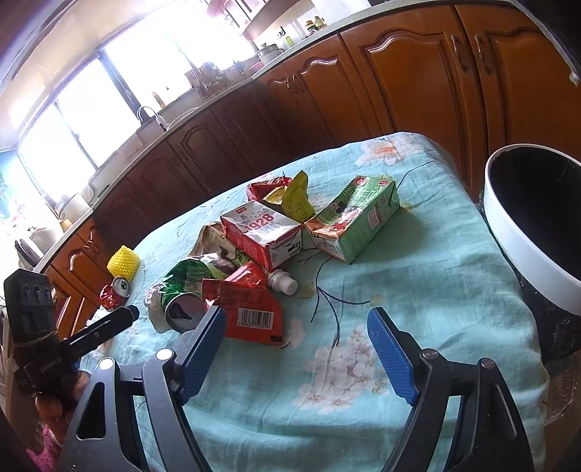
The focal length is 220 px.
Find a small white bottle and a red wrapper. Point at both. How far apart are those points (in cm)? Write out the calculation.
Small white bottle: at (283, 283), depth ~ 19.0 cm
Red wrapper: at (246, 309), depth ~ 16.2 cm
Offset in the image plane ~ 3.1 cm
Depth offset = 19.0 - 16.2 = 2.8 cm
Total distance = sqrt(offset in the image plane**2 + depth offset**2) = sqrt(3.1**2 + 2.8**2) = 4.2 cm
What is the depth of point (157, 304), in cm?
19.0
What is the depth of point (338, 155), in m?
0.334
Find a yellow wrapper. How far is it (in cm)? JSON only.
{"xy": [296, 198], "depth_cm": 23.9}
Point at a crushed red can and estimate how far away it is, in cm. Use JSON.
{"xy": [114, 292], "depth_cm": 38.0}
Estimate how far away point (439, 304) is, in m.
0.122
